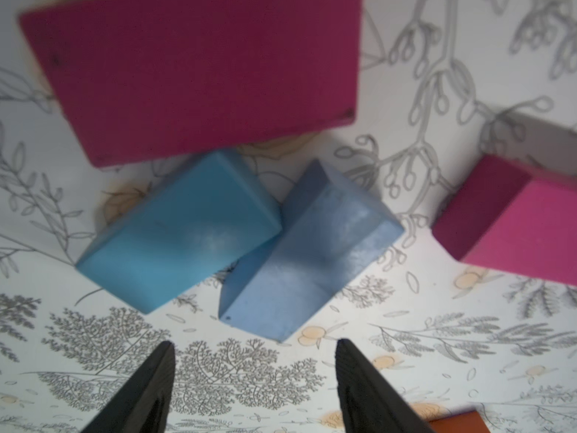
the pink block seen at 520,222 camera range: 0.068 m
vertical end effector jog to the pink block seen at 520,222 in wrist frame: 0.055 m up
fingertip-to-blue block seen at 209,216 lateral offset: 0.011 m to the left
the pink block seen at 520,222 side-to-side offset from the jaws: 0.073 m to the right
